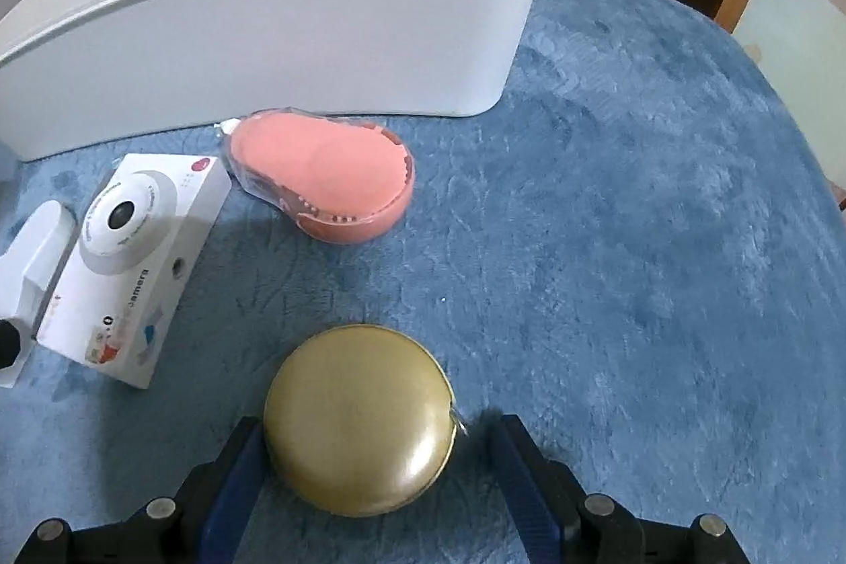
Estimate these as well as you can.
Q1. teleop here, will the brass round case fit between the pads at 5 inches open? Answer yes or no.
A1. Yes

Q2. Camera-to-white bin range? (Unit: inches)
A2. 4.8 inches

